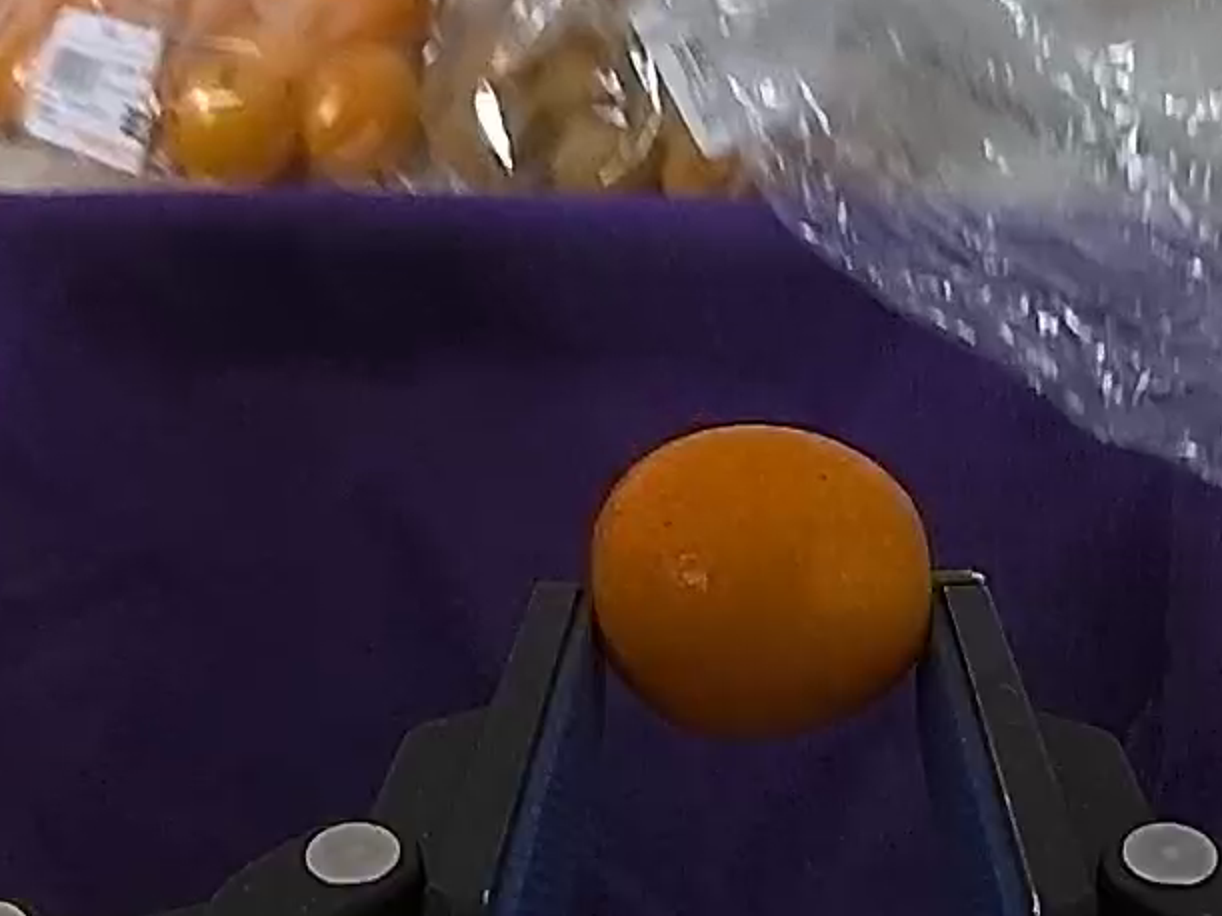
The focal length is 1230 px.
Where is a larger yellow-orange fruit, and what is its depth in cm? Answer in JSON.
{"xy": [763, 575], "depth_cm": 10.9}
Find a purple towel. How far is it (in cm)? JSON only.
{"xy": [53, 557], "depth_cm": 21.5}
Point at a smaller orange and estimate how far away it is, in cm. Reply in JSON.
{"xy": [363, 97], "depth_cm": 28.7}
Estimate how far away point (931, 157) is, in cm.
22.2
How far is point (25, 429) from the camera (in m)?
0.237
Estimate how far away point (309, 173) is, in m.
0.288
